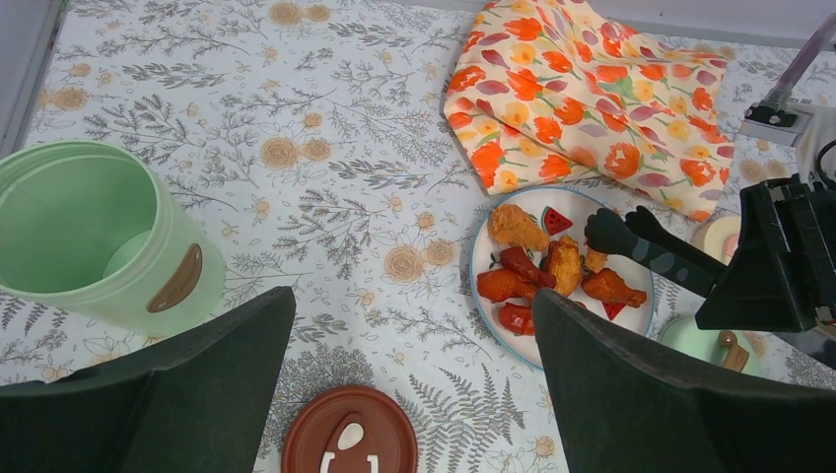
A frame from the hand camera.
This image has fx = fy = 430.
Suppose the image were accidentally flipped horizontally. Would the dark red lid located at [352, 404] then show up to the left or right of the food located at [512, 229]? Right
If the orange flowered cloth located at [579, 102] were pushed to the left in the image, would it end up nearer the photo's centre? Yes
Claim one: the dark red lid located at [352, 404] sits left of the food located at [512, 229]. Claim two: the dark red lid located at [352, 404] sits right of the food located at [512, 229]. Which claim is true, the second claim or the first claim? The first claim
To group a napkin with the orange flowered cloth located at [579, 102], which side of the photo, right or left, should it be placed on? Right
